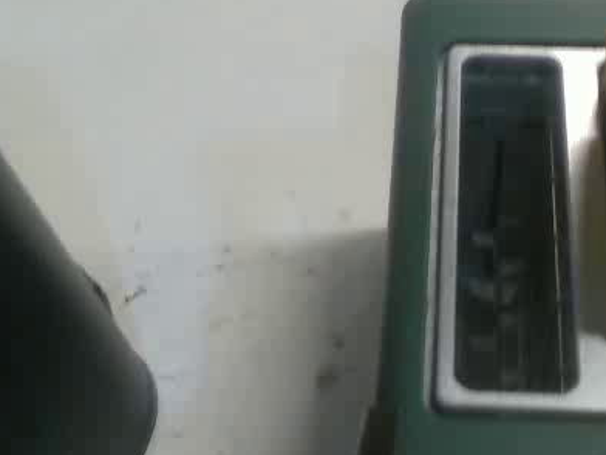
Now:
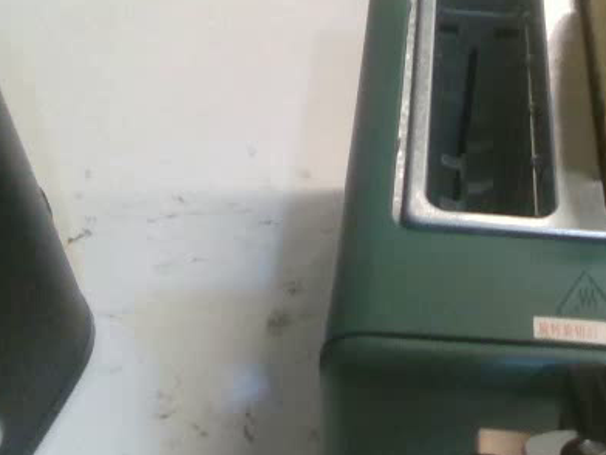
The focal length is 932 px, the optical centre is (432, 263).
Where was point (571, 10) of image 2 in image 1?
[593, 133]
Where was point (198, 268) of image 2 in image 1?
[248, 324]
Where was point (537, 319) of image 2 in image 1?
out of view
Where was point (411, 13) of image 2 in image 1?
[436, 141]
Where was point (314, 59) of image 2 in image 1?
[347, 82]
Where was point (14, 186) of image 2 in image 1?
[74, 315]
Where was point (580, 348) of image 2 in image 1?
out of view
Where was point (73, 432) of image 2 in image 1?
out of view
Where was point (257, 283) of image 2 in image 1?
[303, 338]
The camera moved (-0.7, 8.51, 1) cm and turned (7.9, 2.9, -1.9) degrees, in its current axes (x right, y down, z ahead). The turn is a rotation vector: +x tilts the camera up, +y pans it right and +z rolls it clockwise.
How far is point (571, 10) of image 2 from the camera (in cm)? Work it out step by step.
In image 1: (593, 133)
Lens distortion: small
With the camera's turn undone = (593, 133) rotated by (-7.9, -2.9, 1.9) degrees = (546, 267)
Disparity in y = 267 - 10 = 257 px
Pixels from centre = 267 - 263 = 4 px
Depth = (focal length · move down - pixels from centre · move ahead) / disparity = (932 · 8.51 - 4 · 1) / 257 = (7931.32 - 4) / 257 = 7927.32 / 257 = 30.8 cm
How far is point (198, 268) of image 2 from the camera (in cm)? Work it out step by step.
In image 1: (248, 324)
Lens distortion: small
With the camera's turn undone = (248, 324) rotated by (-7.9, -2.9, 1.9) degrees = (190, 449)
Disparity in y = 449 - 268 = 181 px
Pixels from centre = 449 - 263 = 186 px
Depth = (focal length · move down - pixels from centre · move ahead) / disparity = (932 · 8.51 - 186 · 1) / 181 = (7931.32 - 186) / 181 = 7745.32 / 181 = 42.8 cm
